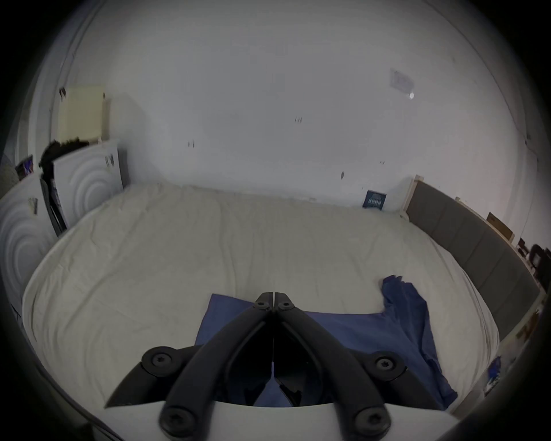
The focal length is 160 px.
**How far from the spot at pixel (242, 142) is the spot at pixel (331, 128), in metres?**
Straight line: 0.525 metres.

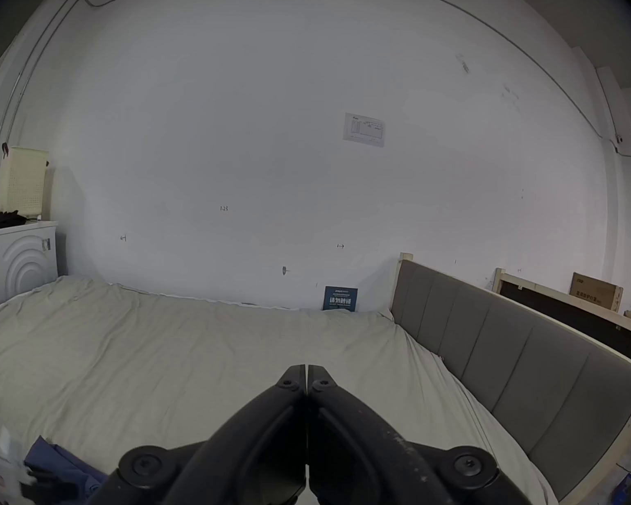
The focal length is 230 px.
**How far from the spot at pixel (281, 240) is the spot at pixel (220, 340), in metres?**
Straight line: 0.591 metres.

